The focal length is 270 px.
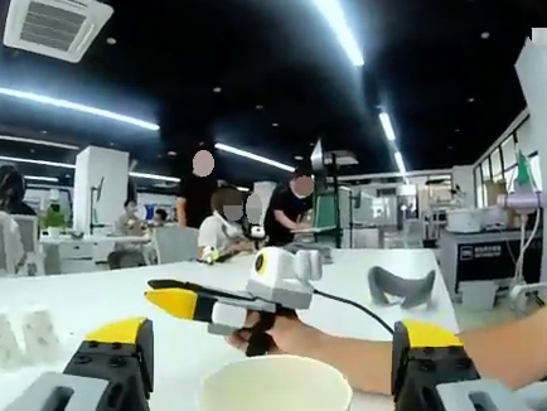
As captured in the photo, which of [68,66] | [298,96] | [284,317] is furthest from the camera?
[298,96]

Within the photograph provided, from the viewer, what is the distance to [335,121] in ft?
13.860

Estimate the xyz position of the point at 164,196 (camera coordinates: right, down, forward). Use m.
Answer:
(-2.523, -0.215, 5.825)

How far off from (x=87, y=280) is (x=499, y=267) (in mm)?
3255

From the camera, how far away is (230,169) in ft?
18.861

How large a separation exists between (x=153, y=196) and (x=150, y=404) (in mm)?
6187

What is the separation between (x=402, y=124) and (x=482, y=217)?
2.507 m

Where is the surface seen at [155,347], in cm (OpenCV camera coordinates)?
(-19.7, 23.6, 36.8)

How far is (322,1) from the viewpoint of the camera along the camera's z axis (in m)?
1.552

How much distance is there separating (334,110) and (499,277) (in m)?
3.236

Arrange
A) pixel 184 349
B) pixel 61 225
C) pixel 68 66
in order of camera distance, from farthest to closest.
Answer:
1. pixel 61 225
2. pixel 68 66
3. pixel 184 349

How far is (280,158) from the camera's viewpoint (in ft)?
19.534

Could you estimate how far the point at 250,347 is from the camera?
295 mm

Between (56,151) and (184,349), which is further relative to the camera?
(56,151)

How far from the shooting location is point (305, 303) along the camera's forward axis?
0.985 ft

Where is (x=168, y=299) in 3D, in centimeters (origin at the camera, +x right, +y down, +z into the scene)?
(-9.8, 8.7, 22.4)

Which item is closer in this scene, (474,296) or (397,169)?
(474,296)

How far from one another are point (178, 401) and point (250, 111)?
400.0cm

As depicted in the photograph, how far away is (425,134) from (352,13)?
3.488 meters

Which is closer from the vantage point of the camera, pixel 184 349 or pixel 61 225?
pixel 184 349

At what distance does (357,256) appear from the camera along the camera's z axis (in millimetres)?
1387

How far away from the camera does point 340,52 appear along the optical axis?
2.444m

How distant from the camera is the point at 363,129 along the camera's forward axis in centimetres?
448.2
